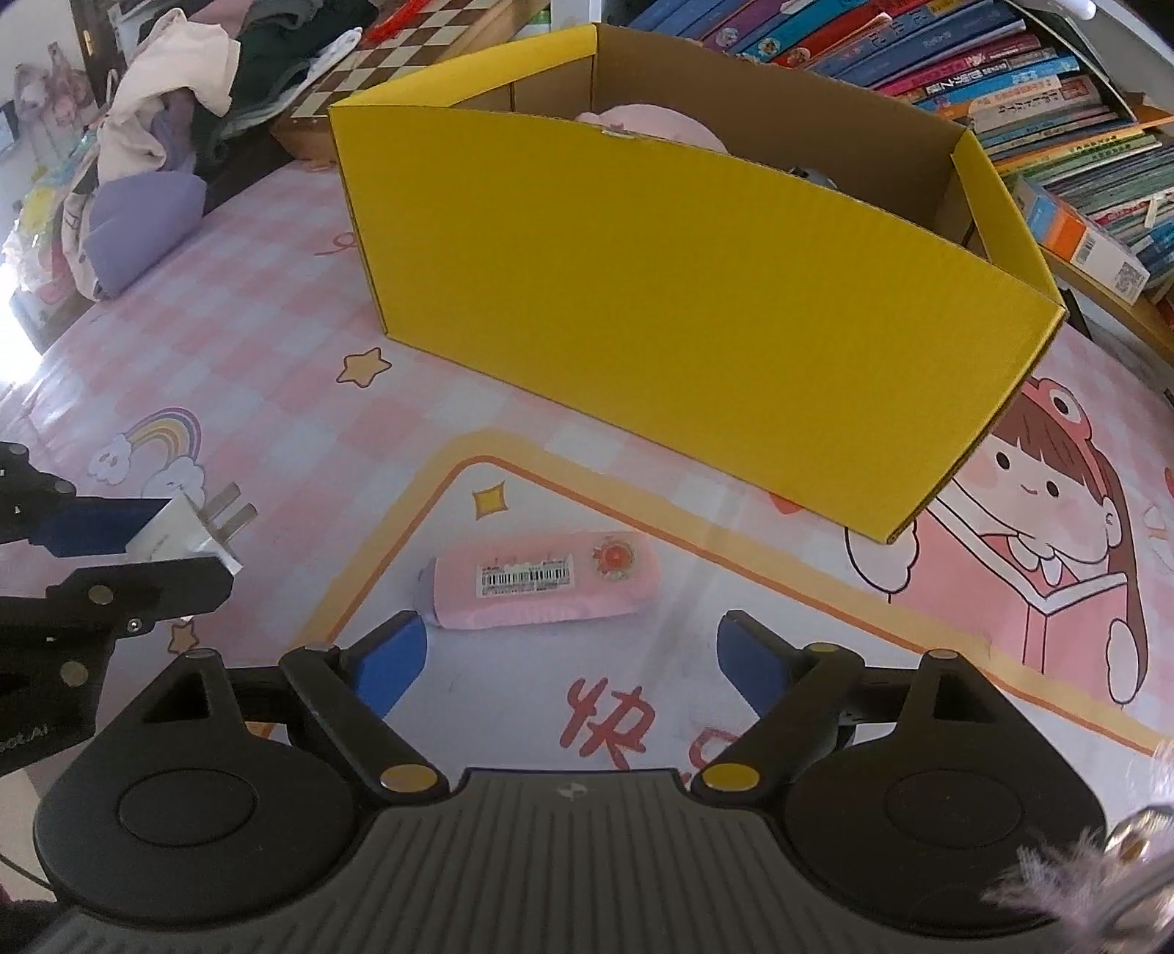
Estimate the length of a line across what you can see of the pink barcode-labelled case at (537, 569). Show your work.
True span ≈ 2.6 cm
Edges: (534, 537), (542, 622)
Apparent span = sqrt((542 - 534)^2 + (622 - 537)^2) = 85 px
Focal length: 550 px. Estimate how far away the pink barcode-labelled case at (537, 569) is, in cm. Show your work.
Distance = focal length * true span / apparent span = 550 * 2.6 / 85 = 16.8 cm
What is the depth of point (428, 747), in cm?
14.9
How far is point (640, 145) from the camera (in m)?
0.118
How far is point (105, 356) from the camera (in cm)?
25.7
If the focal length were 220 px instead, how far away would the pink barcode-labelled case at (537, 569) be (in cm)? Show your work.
Distance = focal length * true span / apparent span = 220 * 2.6 / 85 = 6.7 cm
